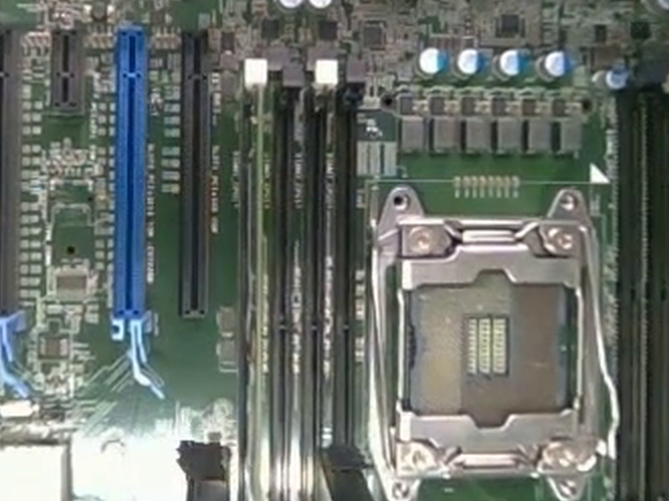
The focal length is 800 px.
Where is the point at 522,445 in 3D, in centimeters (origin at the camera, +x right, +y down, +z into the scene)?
(6.0, 6.3, 27.4)

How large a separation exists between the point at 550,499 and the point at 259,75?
170 millimetres

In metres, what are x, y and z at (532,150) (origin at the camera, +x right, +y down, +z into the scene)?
(0.064, -0.033, 0.268)

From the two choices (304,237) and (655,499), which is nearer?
(304,237)

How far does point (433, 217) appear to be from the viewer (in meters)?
0.268

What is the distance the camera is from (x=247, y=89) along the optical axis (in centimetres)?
24.3

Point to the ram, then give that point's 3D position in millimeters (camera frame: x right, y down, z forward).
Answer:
[253, 287], at (-27, 12, 260)

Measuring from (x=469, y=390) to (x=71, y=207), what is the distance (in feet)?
0.469

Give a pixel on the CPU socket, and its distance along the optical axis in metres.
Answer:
(488, 336), 0.272 metres

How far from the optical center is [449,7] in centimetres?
26.5

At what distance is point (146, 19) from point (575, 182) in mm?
152

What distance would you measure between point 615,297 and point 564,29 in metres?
0.092

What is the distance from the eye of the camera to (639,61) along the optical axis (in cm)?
27.1

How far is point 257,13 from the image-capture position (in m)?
0.255

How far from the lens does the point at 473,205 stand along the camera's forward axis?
10.65 inches

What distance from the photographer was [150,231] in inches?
10.01

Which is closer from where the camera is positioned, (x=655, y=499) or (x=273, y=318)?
(x=273, y=318)

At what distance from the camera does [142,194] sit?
9.85 inches
